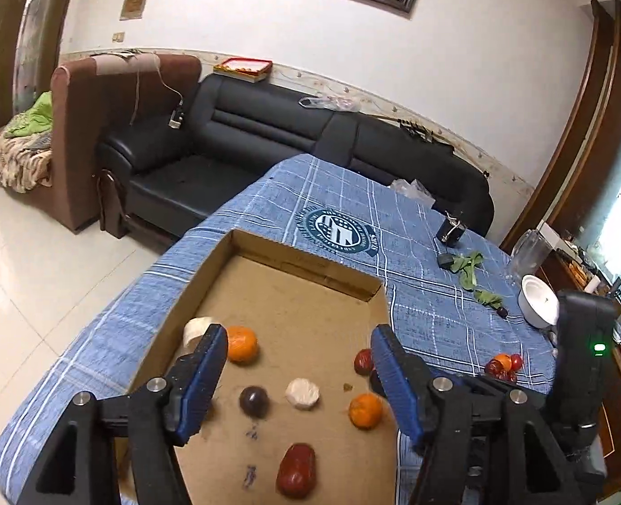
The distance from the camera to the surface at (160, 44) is 1.372 meters.
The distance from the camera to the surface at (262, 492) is 0.146 meters.
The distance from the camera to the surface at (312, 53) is 1.311 meters.
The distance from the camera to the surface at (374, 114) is 1.425 meters.
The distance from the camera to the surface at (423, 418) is 0.063 meters.
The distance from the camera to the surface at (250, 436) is 0.181 meters.
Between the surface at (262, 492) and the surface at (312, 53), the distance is 1.775 meters.
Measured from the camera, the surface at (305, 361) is 0.257 meters away.
